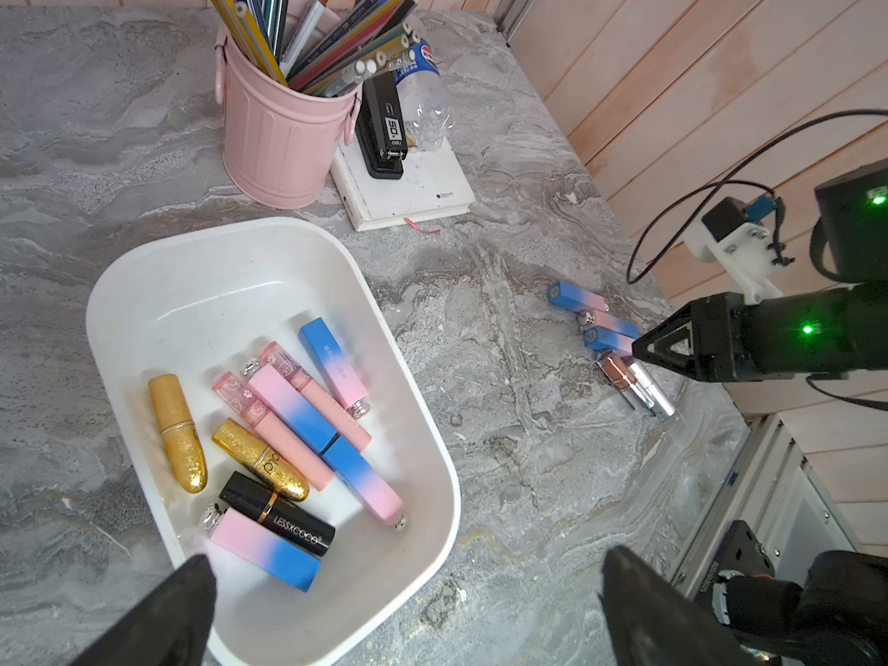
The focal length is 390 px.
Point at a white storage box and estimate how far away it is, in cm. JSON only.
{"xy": [190, 303], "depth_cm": 29.1}
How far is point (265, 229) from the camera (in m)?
0.272
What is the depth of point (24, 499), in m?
0.225
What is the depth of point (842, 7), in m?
0.418
